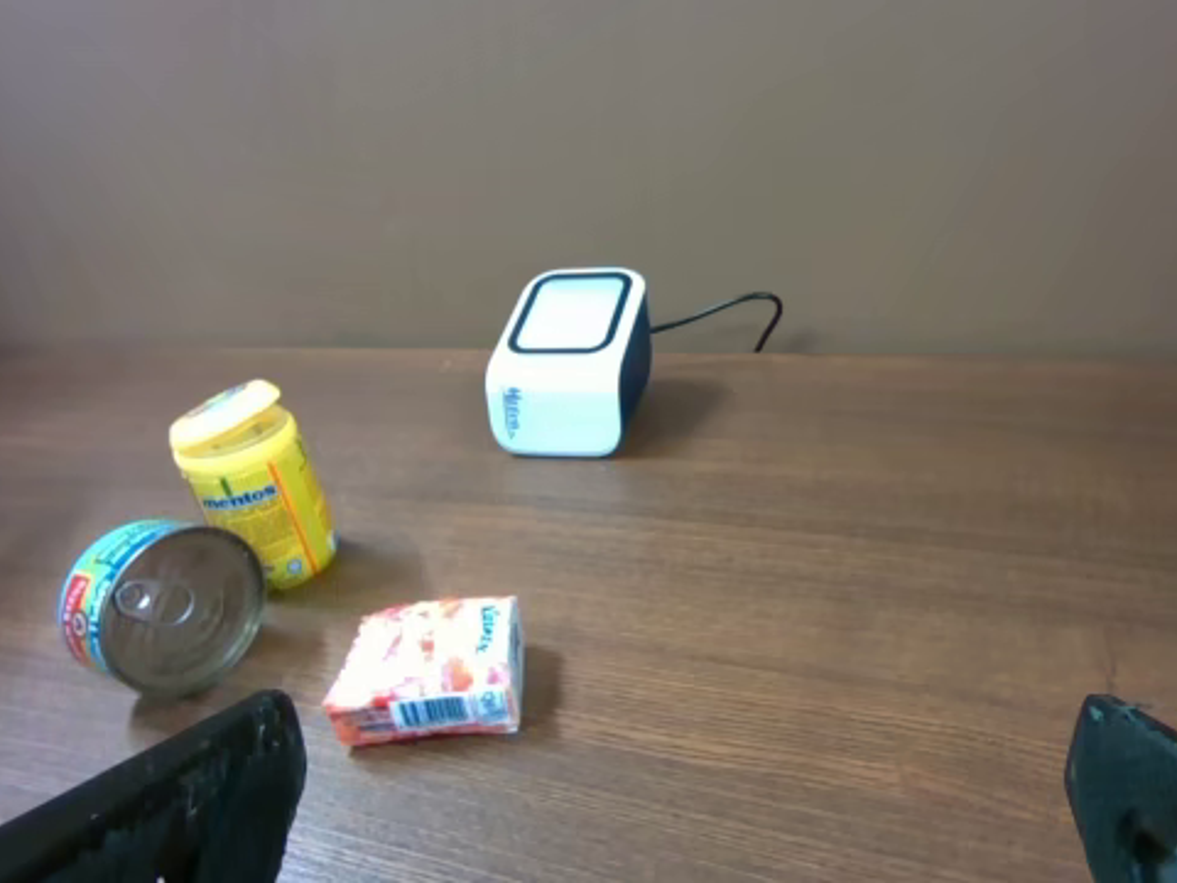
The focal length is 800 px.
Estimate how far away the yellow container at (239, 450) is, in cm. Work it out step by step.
Physical size ≈ 10.3 cm
Edge pixels: (212, 398), (306, 578)
Size in pixels = √((306 - 212)² + (578 - 398)²) = 203 px
Distance = focal length · physical size / size in pixels = 800 · 10.3 / 203 = 40.6 cm
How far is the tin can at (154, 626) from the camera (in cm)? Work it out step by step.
Physical size ≈ 7.1 cm
Edge pixels: (139, 689), (181, 522)
Size in pixels = √((181 - 139)² + (689 - 522)²) = 172 px
Distance = focal length · physical size / size in pixels = 800 · 7.1 / 172 = 33.0 cm
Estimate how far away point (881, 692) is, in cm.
32.1
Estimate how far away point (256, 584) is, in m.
0.38
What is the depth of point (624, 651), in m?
0.36
